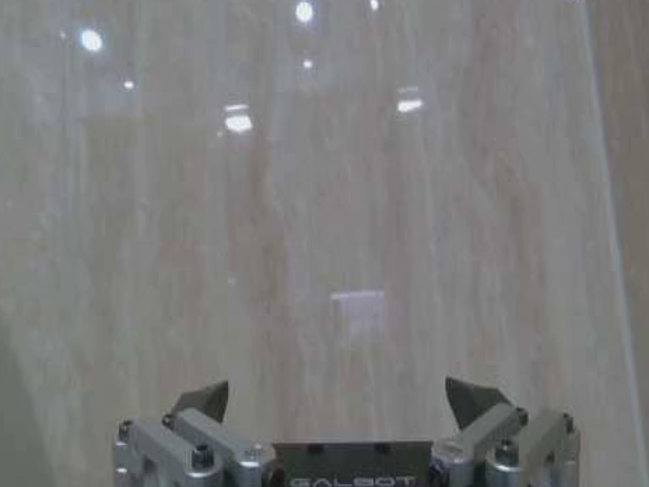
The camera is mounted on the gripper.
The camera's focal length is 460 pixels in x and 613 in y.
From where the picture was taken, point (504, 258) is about 0.414 m away.
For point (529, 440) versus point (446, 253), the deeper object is point (446, 253).
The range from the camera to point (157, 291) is 0.410 m.
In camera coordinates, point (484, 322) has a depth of 0.409 m.
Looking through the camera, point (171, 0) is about 0.440 m away.
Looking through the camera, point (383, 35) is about 0.434 m away.
